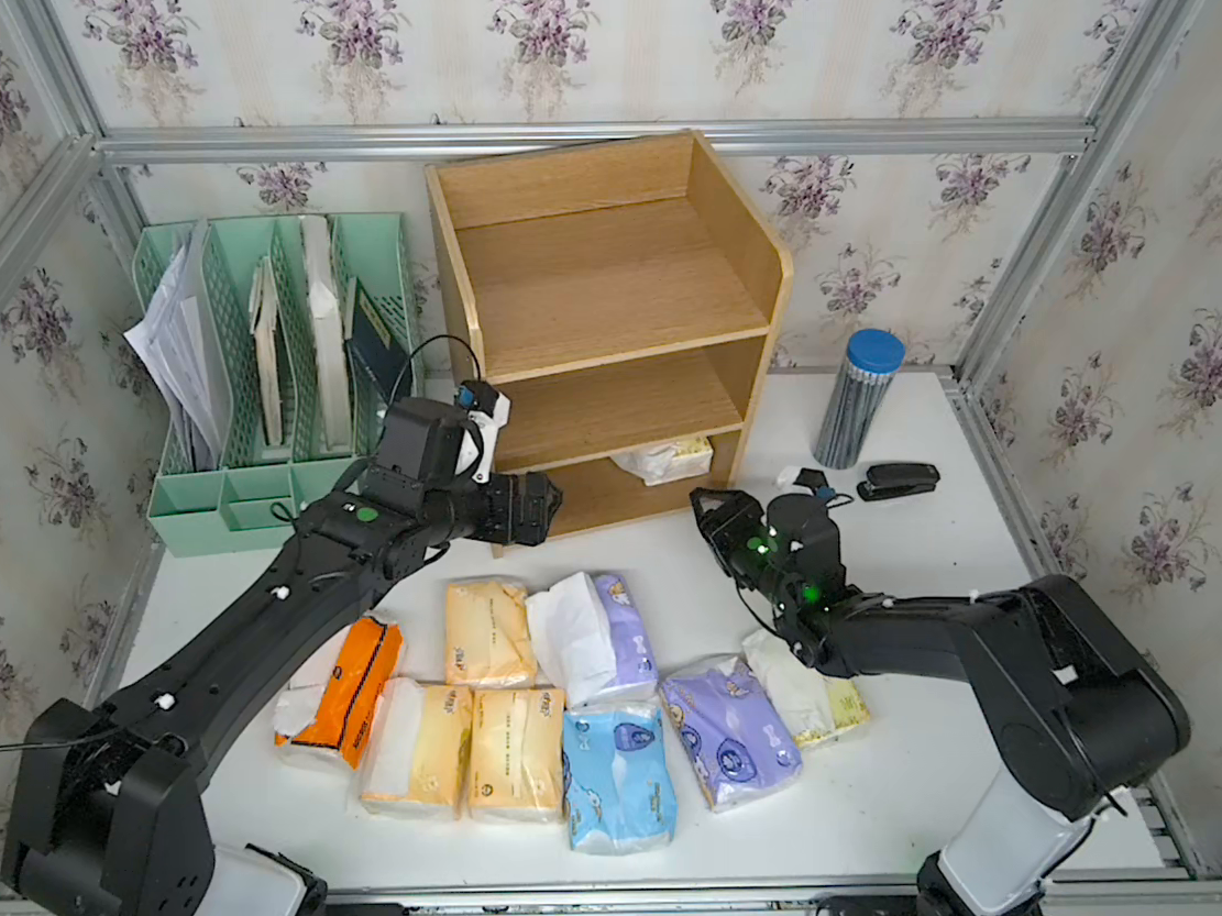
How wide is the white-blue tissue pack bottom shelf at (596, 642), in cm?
11.0
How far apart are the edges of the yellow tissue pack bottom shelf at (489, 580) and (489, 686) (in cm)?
12.7
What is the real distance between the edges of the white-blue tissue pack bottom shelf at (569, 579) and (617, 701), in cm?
13.8
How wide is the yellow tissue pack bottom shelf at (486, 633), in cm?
10.3
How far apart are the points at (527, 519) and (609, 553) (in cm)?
31.8
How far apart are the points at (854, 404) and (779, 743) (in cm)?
43.5
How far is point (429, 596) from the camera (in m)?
0.973
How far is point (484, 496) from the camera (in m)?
0.737
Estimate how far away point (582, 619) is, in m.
0.881
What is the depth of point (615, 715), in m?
0.856
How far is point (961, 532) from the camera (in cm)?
106.8
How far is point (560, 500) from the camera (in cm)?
80.2
